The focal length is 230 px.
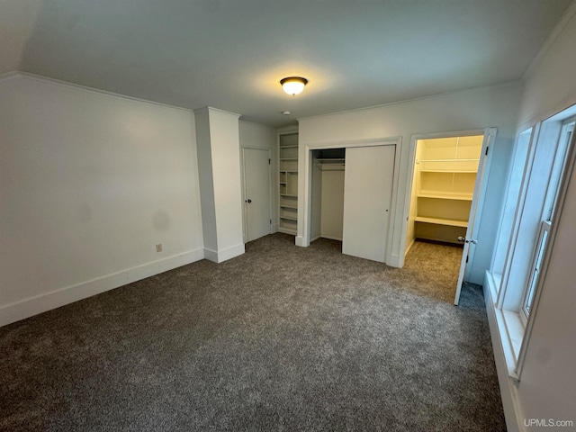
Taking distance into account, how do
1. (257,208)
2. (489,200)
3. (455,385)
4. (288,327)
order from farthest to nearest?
1. (257,208)
2. (489,200)
3. (288,327)
4. (455,385)

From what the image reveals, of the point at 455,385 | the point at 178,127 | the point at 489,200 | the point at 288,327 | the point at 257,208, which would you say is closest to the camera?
the point at 455,385

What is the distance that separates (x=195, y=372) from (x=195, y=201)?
2.63 meters

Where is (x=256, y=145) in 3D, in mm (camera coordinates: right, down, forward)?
(-657, -1452, 4770)

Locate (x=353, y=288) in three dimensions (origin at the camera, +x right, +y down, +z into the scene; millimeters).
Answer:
(838, 931, 2982)

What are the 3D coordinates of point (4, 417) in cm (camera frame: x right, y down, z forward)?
(-175, 124, 143)

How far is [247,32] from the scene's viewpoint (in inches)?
62.5

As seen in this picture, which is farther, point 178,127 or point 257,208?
point 257,208

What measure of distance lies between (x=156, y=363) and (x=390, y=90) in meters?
3.58

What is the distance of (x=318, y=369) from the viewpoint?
1.78m

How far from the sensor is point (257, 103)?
127 inches

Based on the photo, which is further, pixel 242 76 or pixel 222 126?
pixel 222 126

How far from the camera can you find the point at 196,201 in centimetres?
383

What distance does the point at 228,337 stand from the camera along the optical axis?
7.00 ft

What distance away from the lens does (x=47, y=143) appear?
2389mm

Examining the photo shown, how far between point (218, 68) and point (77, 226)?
2359mm

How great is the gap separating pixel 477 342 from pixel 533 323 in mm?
876

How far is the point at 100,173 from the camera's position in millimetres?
2785

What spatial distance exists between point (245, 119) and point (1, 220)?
3.38m

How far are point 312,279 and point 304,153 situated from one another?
7.42 feet

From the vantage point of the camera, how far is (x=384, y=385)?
1.65 m

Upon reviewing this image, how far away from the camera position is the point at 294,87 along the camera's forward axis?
2.34 meters
